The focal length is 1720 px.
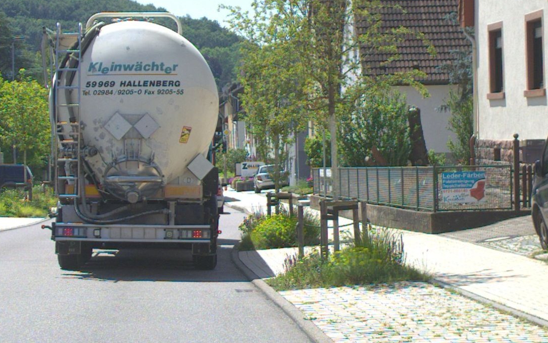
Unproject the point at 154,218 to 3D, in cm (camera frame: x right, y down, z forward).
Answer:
(-173, 67, 2486)

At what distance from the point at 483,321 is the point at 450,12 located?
48.0 metres

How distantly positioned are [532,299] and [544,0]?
19103mm

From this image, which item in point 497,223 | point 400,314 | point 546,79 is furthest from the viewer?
point 546,79

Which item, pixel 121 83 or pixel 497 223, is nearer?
pixel 121 83

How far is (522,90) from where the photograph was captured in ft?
127

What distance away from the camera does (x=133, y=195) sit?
2496cm

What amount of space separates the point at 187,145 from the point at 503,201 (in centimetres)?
1201

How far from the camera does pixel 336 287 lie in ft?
70.0

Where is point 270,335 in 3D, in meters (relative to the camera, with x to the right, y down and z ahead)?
(-0.03, 1.48, 15.68)

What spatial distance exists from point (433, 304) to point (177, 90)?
7476 mm

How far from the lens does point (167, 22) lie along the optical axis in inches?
979

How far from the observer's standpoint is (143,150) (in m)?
24.5

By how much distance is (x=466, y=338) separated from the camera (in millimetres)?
14740

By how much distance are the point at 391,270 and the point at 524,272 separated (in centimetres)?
172

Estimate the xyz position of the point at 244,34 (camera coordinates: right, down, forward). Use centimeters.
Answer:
(-59, -275, 3488)

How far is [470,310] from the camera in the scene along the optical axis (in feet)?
56.9

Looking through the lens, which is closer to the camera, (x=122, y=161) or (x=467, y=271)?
(x=467, y=271)

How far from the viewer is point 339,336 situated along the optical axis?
50.8ft

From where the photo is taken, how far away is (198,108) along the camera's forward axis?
24.6m

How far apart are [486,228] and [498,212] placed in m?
0.83

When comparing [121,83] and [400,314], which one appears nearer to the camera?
[400,314]

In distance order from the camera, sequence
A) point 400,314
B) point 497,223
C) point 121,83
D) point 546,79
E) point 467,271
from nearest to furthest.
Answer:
point 400,314
point 467,271
point 121,83
point 497,223
point 546,79
